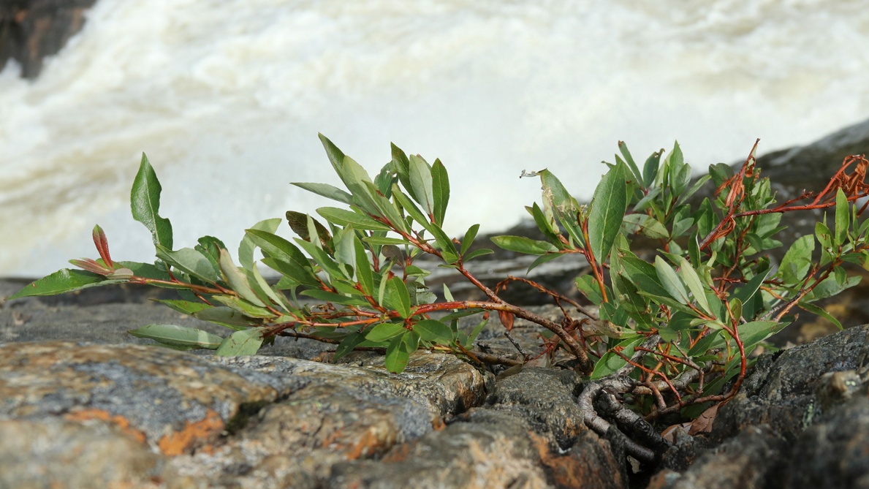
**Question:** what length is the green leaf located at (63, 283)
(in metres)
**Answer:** about 0.064 metres

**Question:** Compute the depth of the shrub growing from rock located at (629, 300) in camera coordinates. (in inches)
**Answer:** about 20.3 inches

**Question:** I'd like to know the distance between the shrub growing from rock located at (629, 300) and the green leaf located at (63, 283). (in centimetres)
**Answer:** about 30.0 centimetres

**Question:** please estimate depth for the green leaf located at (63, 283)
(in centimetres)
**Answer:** about 49.4 centimetres

